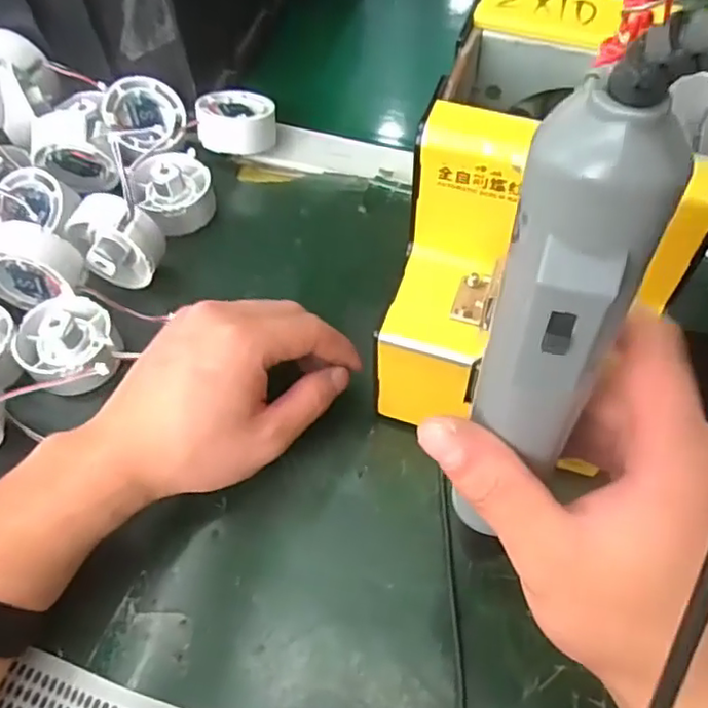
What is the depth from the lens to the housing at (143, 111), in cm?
45.1
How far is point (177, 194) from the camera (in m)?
0.417
